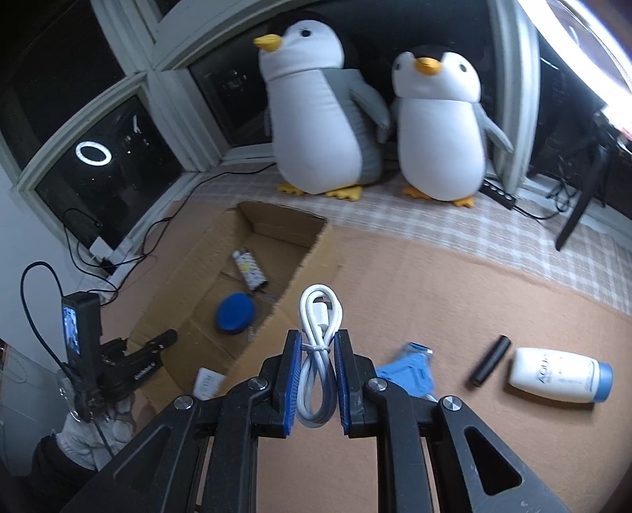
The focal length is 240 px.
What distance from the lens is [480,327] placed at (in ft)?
0.644

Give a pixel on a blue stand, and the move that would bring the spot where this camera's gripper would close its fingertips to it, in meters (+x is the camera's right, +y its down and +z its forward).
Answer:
[406,371], offset (0.073, 0.044, 0.051)

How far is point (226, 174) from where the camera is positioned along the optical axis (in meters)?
0.551

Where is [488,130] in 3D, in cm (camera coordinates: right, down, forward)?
(20.3, -17.1, 19.8)

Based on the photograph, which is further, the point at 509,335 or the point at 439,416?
the point at 509,335

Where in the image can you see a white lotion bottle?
(561, 375)

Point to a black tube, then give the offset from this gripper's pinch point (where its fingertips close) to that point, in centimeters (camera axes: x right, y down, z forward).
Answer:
(488, 359), offset (15.0, 3.9, 3.8)

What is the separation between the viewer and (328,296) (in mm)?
141

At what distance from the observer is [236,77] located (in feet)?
1.261

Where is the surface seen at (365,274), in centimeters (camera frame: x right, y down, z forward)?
(5.5, 0.1, 27.0)

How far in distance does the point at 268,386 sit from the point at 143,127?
0.724 metres

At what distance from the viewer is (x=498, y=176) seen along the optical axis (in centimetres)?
28.3

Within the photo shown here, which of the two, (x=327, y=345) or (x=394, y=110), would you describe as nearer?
(x=327, y=345)

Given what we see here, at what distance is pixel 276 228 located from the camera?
1.067 feet

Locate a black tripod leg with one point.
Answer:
(581, 201)

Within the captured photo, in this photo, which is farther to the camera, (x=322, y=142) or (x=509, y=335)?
(x=322, y=142)

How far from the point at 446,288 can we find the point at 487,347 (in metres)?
0.078

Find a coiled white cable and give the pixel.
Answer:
[318,343]

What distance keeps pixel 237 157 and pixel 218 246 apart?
37.6 centimetres

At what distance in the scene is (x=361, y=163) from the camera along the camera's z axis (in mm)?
314

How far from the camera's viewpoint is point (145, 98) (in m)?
0.384

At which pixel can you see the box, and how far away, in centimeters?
[311,256], 22.1 centimeters

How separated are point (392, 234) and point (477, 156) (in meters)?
0.153
